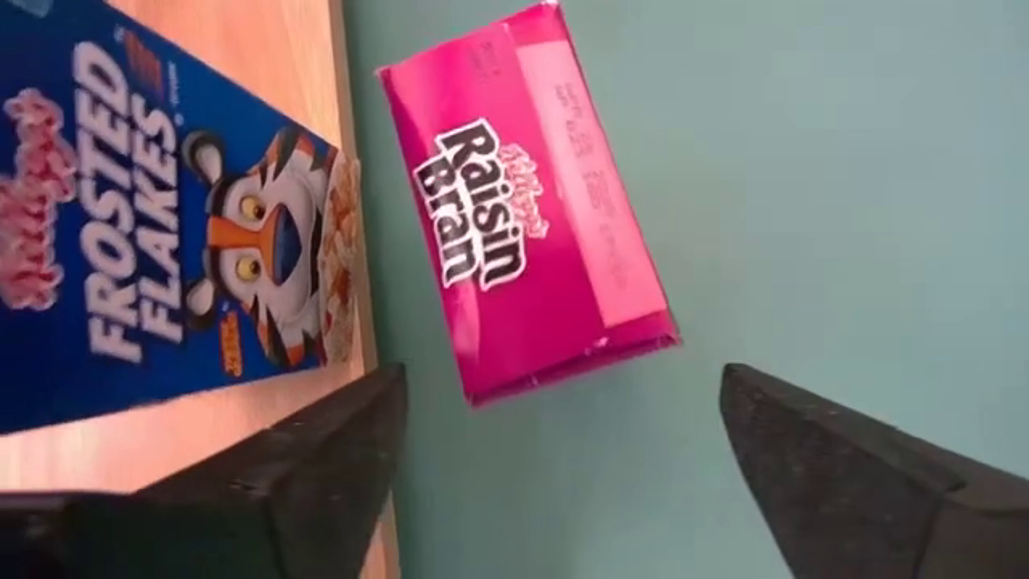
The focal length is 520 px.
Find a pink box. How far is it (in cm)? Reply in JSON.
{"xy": [555, 303], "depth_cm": 9.6}
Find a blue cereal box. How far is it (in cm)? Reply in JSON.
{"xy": [180, 200], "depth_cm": 10.8}
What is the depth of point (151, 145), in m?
0.10
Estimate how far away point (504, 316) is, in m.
0.10
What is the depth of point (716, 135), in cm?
21.8
